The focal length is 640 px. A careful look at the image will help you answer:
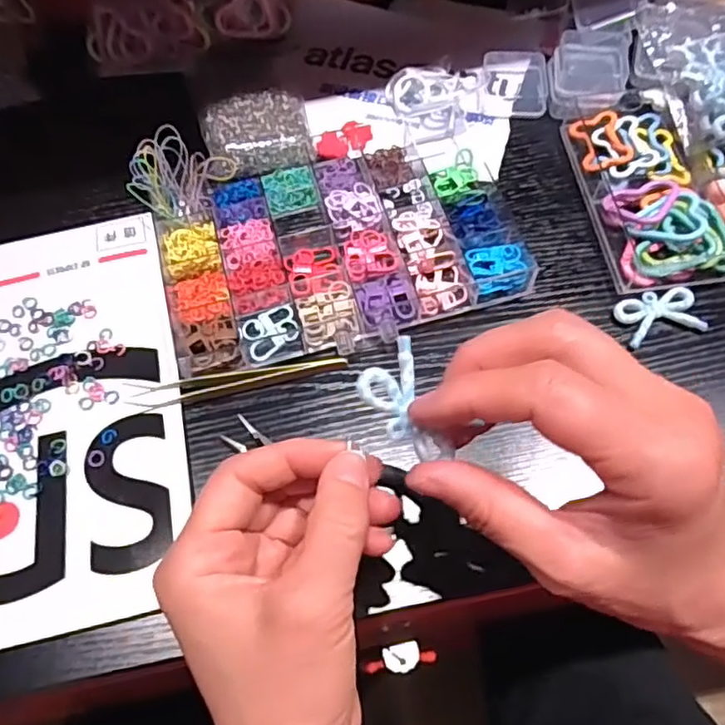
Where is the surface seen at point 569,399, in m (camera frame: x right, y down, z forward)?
(0.063, 0.011, 0.195)

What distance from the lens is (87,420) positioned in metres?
0.35

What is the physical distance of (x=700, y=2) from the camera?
1.417 feet

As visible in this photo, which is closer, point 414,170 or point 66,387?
point 66,387

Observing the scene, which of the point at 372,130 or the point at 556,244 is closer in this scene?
the point at 556,244

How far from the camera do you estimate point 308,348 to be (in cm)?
36.1

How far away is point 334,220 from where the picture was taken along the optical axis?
39.1 cm

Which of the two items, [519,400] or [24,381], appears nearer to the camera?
[519,400]

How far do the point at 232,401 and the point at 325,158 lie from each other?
18.1cm

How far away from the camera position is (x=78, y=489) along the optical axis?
1.088 ft

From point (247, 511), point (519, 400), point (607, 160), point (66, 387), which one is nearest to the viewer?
point (519, 400)

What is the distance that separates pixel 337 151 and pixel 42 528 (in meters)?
0.29

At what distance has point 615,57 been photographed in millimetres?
428

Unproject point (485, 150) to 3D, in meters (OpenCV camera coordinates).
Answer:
(0.082, -0.141, 0.424)

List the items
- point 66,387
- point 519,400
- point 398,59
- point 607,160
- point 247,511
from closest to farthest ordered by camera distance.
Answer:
point 519,400 → point 247,511 → point 66,387 → point 607,160 → point 398,59

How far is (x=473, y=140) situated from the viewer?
1.402ft

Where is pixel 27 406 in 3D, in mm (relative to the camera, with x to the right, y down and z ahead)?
(-186, 24, 353)

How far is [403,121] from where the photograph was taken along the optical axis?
0.44 meters

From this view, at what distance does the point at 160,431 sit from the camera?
13.47 inches

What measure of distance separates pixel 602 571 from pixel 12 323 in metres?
0.34

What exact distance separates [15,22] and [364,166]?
27.9 cm

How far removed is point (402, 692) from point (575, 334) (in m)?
0.87

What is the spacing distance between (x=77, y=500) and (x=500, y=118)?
358mm
